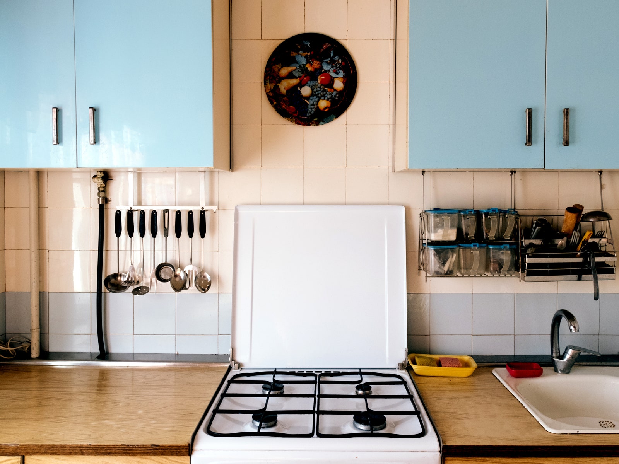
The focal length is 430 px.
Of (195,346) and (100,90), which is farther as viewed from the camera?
(195,346)

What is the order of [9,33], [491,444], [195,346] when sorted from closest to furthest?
[491,444]
[9,33]
[195,346]

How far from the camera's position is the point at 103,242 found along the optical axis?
184 centimetres

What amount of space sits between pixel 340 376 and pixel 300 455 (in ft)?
1.55

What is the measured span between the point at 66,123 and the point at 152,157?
32cm

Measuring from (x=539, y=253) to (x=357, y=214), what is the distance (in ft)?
2.30

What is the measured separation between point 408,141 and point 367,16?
648 millimetres

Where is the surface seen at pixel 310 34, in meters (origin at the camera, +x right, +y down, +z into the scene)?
(0.00, -0.81, 1.77)

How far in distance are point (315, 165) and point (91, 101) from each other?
86 cm

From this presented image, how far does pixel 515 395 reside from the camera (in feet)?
4.89

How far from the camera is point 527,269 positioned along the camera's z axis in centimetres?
163

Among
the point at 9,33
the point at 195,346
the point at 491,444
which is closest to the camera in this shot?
the point at 491,444

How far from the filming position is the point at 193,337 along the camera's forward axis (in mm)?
1858

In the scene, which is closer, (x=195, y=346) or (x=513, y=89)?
(x=513, y=89)

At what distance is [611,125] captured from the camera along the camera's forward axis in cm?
147

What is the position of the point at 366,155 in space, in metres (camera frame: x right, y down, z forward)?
(0.24, -0.32, 1.82)

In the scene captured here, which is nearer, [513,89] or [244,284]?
[513,89]

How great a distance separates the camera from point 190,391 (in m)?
1.54

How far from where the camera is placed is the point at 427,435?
1245 mm

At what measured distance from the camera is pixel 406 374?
5.51 feet

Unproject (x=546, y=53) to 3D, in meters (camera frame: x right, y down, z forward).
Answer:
(0.80, -0.60, 1.47)

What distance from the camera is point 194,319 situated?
1.86 meters

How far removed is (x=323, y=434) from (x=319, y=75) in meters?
1.34
